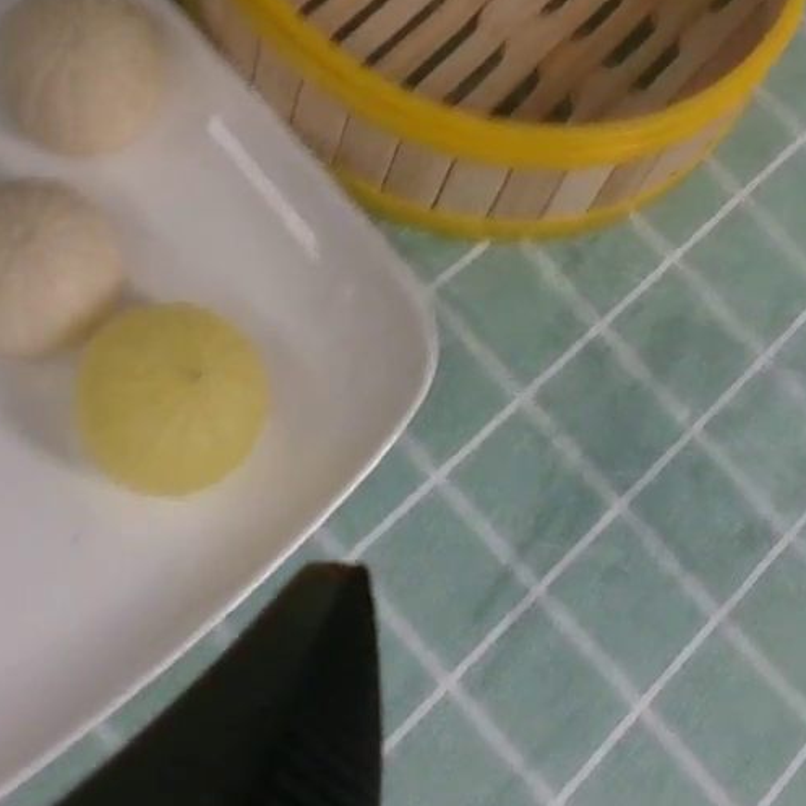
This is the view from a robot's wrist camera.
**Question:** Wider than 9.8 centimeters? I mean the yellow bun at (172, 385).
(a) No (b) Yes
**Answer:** (a)

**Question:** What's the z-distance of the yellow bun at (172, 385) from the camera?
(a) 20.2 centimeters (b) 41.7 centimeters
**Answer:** (b)

